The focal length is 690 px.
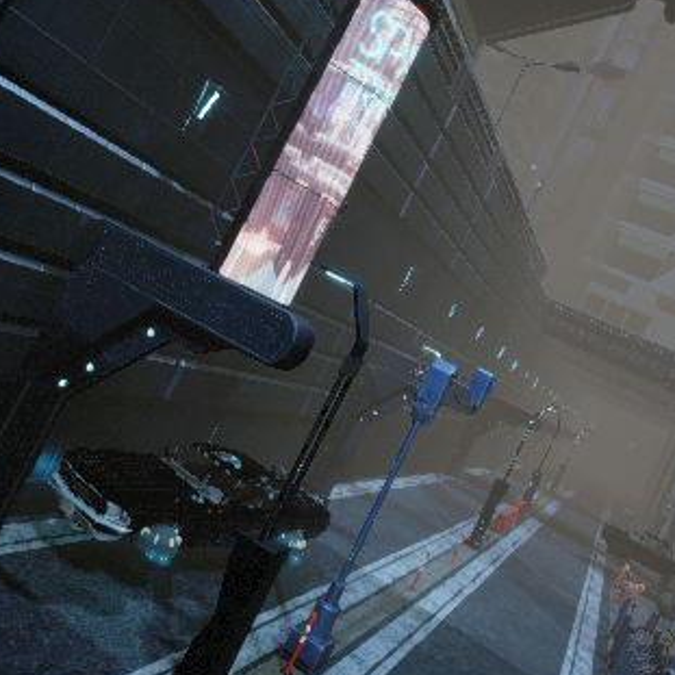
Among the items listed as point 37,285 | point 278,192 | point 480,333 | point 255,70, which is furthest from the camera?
point 480,333

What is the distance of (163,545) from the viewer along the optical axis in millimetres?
10771

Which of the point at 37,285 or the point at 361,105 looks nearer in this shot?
the point at 37,285

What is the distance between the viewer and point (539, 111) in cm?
7488

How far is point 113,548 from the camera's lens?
1259cm

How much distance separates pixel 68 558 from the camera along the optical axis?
11575 mm

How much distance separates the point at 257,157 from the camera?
12.2m

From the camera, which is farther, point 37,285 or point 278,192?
point 278,192

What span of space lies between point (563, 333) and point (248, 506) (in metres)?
35.2

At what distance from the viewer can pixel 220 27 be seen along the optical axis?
10493 millimetres

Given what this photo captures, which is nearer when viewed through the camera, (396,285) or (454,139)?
(454,139)

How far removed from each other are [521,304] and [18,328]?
3143 cm

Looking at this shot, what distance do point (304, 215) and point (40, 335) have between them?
6.49 metres

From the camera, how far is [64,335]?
10.2m

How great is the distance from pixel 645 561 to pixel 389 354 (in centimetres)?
1837

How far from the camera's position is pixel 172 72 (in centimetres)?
1038

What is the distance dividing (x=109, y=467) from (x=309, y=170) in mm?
6981

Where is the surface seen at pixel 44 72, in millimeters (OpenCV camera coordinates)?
(-3558, -3299, 8793)

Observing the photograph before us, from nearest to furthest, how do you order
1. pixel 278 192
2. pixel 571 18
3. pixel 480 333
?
pixel 278 192
pixel 571 18
pixel 480 333

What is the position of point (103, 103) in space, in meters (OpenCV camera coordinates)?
(-3.14, -3.23, 9.67)

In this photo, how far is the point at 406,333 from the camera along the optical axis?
918 inches

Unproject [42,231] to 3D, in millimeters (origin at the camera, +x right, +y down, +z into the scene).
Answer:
(-3837, -1453, 9611)

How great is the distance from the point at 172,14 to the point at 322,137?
4723 millimetres
